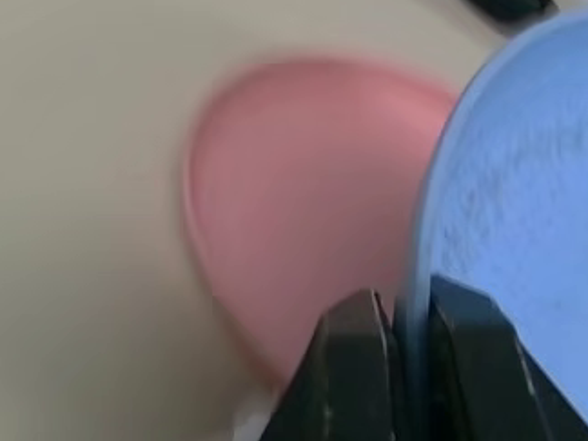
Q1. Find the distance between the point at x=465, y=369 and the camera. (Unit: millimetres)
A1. 70 millimetres

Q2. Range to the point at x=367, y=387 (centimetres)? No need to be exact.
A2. 7 centimetres

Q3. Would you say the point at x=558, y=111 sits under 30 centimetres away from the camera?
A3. yes

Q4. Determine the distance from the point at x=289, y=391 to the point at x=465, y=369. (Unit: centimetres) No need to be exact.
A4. 2 centimetres

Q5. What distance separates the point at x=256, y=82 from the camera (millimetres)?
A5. 293 millimetres

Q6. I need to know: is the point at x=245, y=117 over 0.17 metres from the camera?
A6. yes

